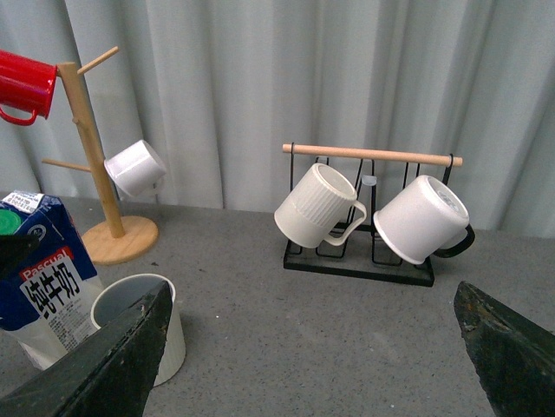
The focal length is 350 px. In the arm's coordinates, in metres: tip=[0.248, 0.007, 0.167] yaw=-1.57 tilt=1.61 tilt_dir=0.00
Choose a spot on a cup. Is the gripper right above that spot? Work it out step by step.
Cup: at (323, 197)
Spot straight below the gripper: below the picture
Offset right in the picture ≈ 0.046 m
Offset up in the picture ≈ 0.329 m
Picture right, in the arm's axes = (cos(yaw), sin(yaw)) = (cos(-1.57), sin(-1.57)) = (0.001, -1.000)
Picture up, in the arm's axes = (-sin(yaw), cos(yaw)) = (1.000, 0.001)
Move = offset right · picture right + offset up · picture up = 0.046 · (0.001, -1.000) + 0.329 · (1.000, 0.001) = (0.329, -0.046) m
New position = tip + move = (0.248, 0.007) + (0.329, -0.046) = (0.577, -0.039) m
Distance to move = √(0.329² + (-0.046)²) = 0.332 m
Lined up (within 0.02 m)? 0.332 ≥ 0.02, so no
